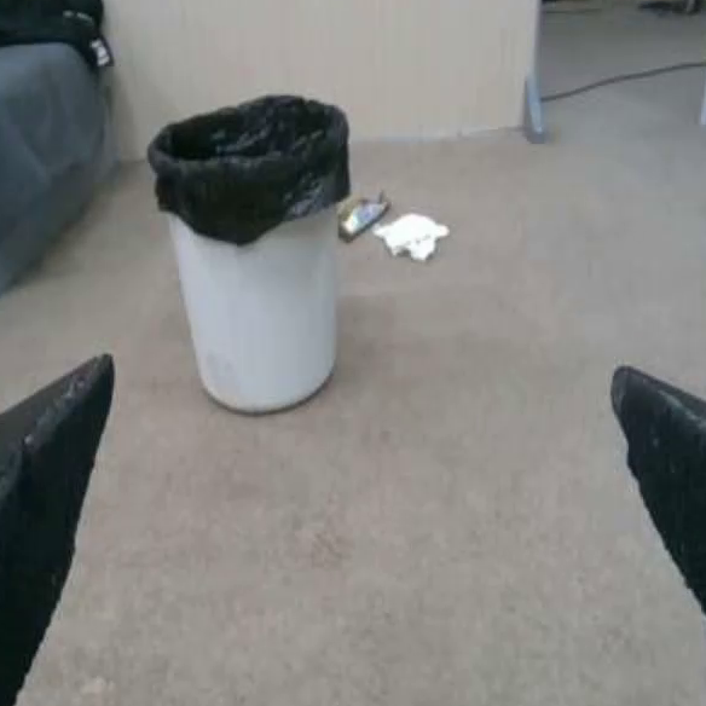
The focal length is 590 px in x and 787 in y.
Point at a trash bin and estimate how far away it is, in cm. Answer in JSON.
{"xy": [253, 184], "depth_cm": 64.6}
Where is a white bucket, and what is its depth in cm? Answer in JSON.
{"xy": [260, 299], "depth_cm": 71.6}
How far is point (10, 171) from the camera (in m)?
1.061
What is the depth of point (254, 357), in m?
0.747
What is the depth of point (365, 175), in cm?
146.6
